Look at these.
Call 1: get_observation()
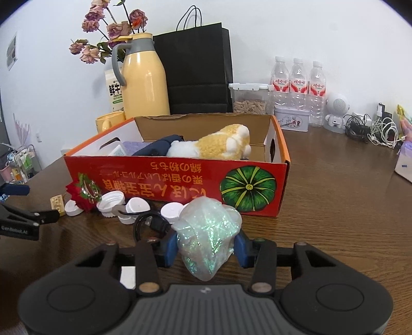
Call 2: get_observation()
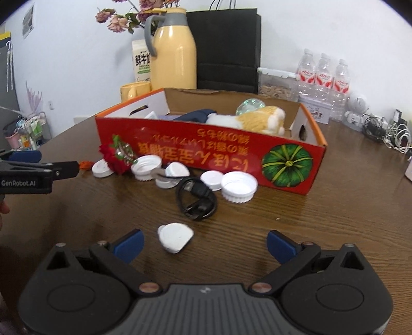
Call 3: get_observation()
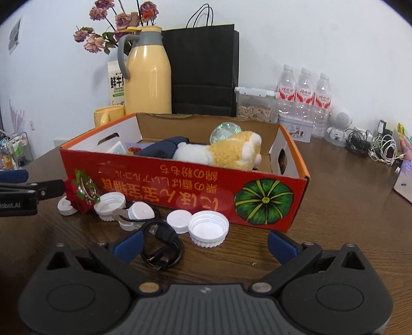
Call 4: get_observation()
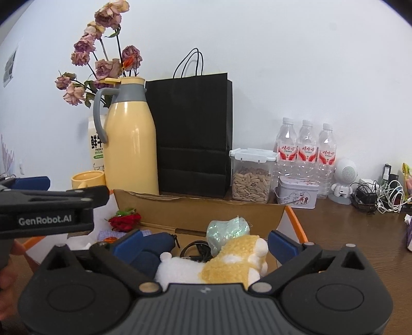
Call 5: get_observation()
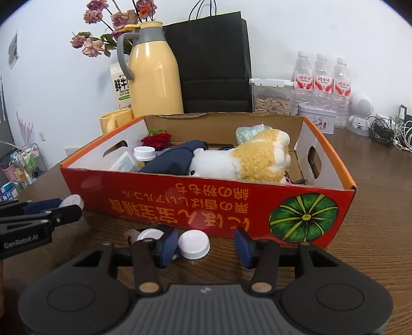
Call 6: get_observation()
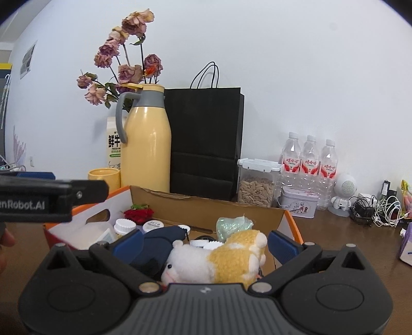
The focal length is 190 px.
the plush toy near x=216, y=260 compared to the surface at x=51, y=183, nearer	surface at x=51, y=183
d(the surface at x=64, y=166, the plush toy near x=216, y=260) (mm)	1167
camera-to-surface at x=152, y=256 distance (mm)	210
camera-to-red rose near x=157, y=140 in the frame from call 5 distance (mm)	351
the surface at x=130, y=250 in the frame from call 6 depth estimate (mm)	107
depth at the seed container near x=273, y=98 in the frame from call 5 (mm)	439
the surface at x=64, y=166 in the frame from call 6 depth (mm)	935
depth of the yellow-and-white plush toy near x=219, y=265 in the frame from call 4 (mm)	168
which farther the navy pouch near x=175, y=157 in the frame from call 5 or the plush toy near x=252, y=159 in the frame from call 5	navy pouch
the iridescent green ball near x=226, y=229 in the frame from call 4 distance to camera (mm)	262
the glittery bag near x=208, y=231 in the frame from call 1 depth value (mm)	121
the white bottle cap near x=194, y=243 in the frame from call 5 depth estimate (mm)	169
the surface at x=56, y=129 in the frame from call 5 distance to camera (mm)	1008
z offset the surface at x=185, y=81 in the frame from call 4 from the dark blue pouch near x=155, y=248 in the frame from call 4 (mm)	242
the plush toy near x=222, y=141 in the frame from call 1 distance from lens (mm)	236
